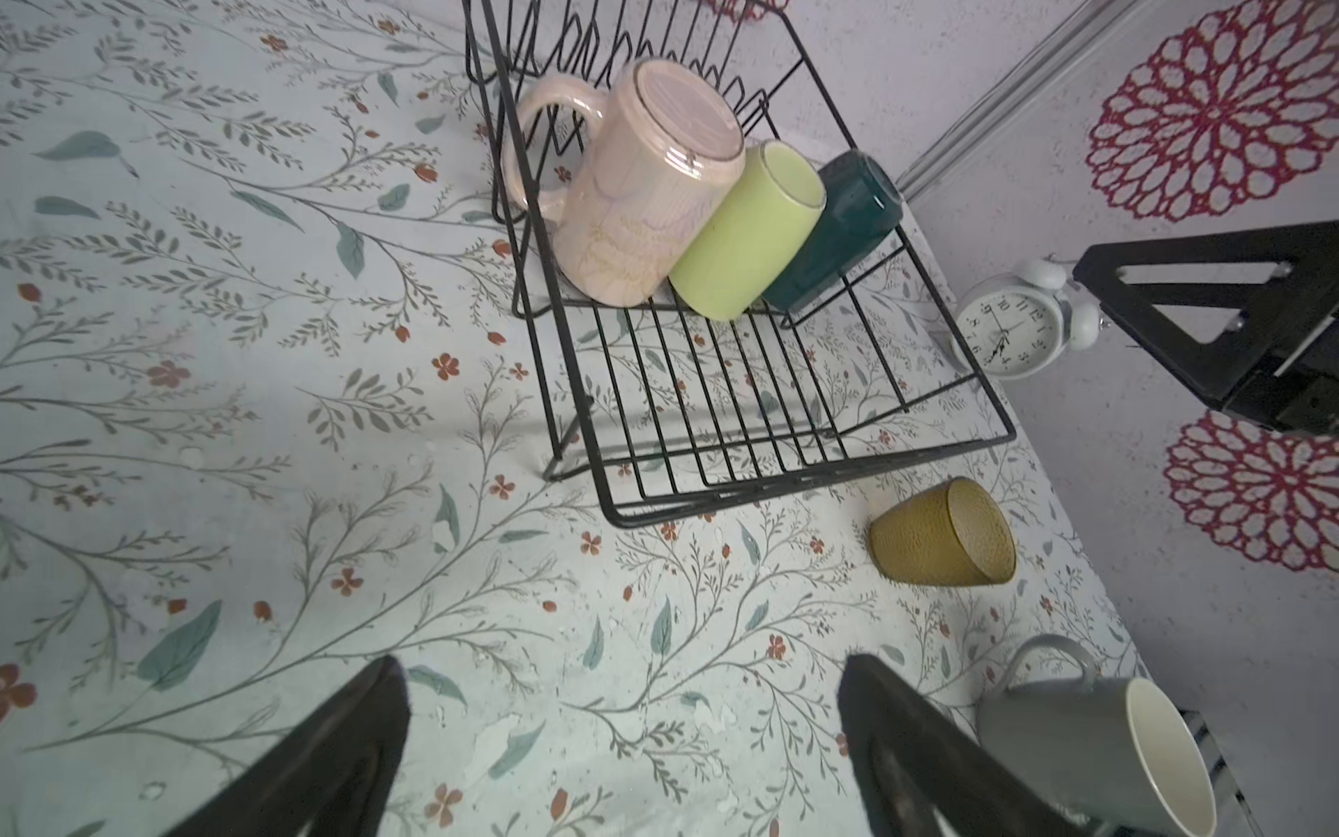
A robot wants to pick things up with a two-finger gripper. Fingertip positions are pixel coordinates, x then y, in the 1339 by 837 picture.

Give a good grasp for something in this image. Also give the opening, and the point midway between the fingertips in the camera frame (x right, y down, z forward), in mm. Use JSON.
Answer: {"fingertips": [[918, 478], [969, 602]], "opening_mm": 90, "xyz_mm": [243, 89, 362]}

